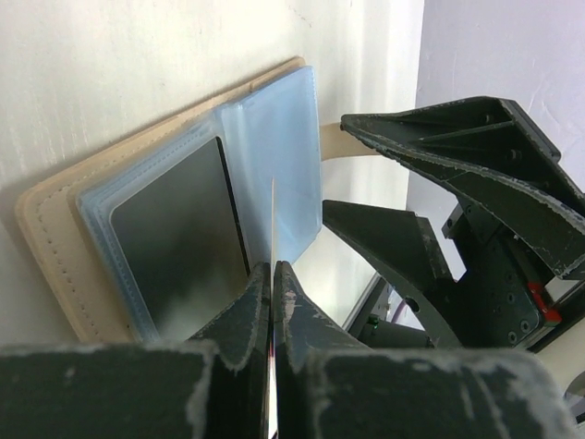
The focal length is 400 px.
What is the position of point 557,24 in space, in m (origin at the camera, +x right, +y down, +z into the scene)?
(0.325, -0.239, 0.498)

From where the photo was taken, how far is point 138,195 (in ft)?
0.357

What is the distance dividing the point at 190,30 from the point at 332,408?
5.06 inches

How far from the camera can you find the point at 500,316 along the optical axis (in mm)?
195

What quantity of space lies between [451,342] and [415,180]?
44.8cm

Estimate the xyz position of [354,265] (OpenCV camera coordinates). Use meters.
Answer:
(0.055, 0.041, 0.359)

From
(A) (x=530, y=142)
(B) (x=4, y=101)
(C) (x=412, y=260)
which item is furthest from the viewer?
(C) (x=412, y=260)

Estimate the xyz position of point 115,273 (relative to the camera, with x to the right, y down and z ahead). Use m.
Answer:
(-0.047, 0.014, 0.104)

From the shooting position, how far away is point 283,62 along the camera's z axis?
0.613 ft

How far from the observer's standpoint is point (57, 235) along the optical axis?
9.4 centimetres

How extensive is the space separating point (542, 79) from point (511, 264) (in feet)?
1.464

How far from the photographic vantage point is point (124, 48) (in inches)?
4.15

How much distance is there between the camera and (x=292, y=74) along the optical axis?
179 mm

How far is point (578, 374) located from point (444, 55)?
1.638 feet

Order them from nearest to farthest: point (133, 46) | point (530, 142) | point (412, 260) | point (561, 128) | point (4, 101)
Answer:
1. point (4, 101)
2. point (133, 46)
3. point (530, 142)
4. point (412, 260)
5. point (561, 128)

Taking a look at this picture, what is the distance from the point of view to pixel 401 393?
0.102 feet

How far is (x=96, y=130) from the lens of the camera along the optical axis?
0.101 meters

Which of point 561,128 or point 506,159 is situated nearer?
point 506,159

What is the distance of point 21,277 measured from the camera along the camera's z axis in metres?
0.088

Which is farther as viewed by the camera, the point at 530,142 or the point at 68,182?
the point at 530,142

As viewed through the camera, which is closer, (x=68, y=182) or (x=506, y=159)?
(x=68, y=182)

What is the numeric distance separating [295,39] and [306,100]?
0.107ft

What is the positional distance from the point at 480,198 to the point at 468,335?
7.9 centimetres
